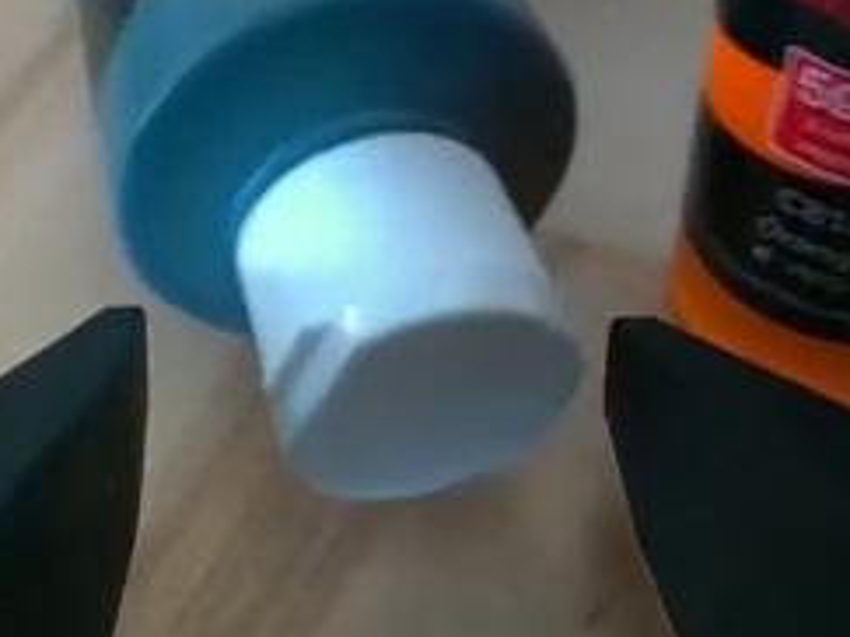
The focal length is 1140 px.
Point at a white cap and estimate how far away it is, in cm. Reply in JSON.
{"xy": [411, 323], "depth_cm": 8.8}
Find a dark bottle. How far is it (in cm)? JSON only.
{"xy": [330, 78], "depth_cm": 10.1}
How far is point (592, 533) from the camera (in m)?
0.113
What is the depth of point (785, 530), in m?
0.076
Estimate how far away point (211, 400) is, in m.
0.129
